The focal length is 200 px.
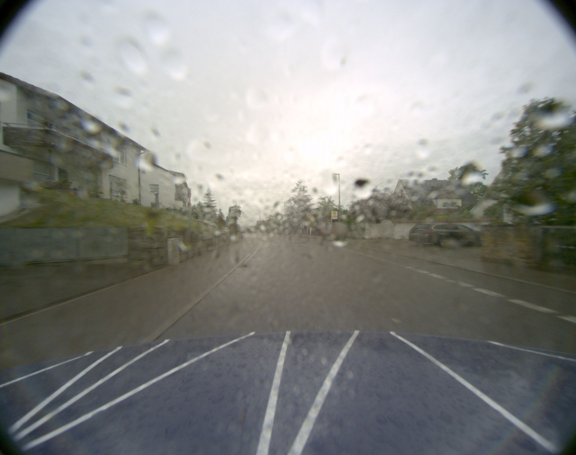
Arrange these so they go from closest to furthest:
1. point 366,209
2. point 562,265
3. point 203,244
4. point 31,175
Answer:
point 562,265 < point 31,175 < point 203,244 < point 366,209

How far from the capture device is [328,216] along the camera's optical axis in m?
31.9

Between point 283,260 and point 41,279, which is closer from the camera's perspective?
point 41,279

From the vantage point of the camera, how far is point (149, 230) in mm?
7800

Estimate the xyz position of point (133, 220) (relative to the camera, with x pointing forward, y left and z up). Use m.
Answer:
(9.88, 7.60, 0.46)

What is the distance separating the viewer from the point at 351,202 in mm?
22862

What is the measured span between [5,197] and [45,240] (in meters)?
2.76

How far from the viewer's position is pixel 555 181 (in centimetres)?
617

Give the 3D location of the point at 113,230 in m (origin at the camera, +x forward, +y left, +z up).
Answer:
(7.52, 6.52, -0.02)

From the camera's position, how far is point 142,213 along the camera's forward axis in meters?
13.1

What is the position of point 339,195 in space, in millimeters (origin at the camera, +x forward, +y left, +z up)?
(25773, -6442, 4399)

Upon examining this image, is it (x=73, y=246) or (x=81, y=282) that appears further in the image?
(x=73, y=246)

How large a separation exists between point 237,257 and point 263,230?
64.0 meters

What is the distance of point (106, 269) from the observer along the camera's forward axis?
682cm

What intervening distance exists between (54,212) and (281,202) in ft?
147

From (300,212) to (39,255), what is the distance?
163ft

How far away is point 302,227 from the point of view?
53.0 metres

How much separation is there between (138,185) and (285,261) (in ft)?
56.6

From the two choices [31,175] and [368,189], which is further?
[368,189]

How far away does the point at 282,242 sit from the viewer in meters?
23.0

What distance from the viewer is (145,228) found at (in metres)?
8.83

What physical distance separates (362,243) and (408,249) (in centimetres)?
529

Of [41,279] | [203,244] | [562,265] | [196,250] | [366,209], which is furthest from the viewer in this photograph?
[366,209]
